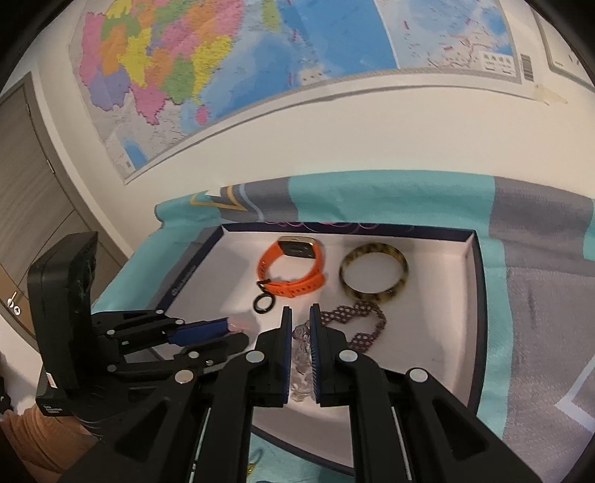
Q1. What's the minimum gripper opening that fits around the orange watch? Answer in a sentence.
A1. The span of the orange watch from edge to edge is 6.6cm.

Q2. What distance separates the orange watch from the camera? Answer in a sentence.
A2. The estimated depth of the orange watch from the camera is 22.2cm.

